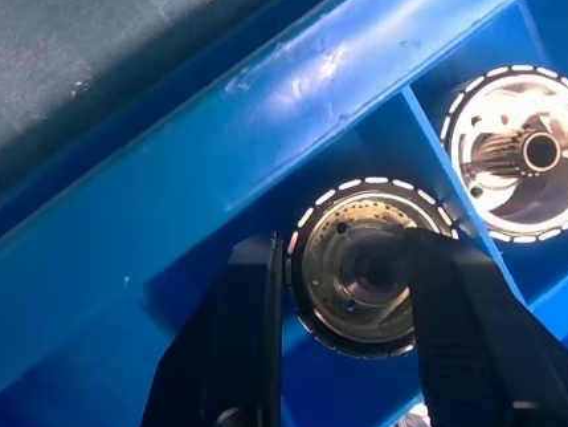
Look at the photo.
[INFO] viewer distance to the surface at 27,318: 3.1 in
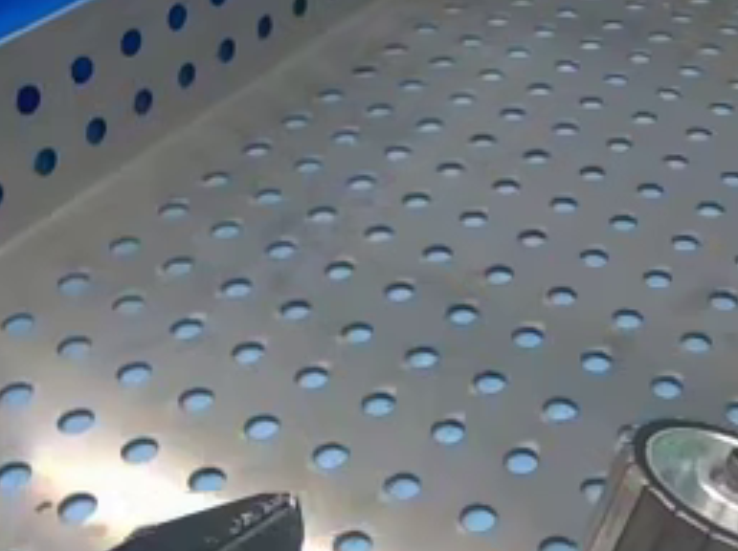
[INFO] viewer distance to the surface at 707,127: 12.1 in
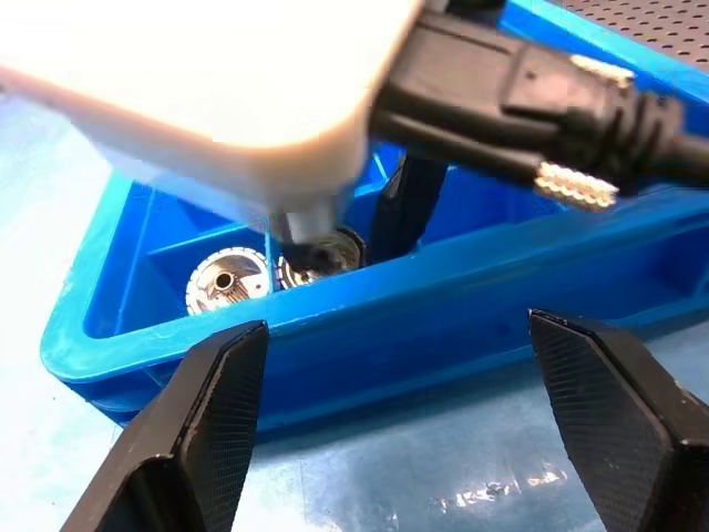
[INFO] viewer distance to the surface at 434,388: 6.2 in
